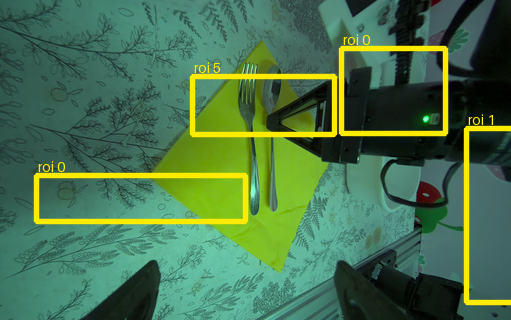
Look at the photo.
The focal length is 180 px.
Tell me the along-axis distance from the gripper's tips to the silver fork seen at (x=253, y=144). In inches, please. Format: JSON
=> {"result_in": 5.6}
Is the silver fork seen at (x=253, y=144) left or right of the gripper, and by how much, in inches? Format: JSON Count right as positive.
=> {"right_in": 0.3}
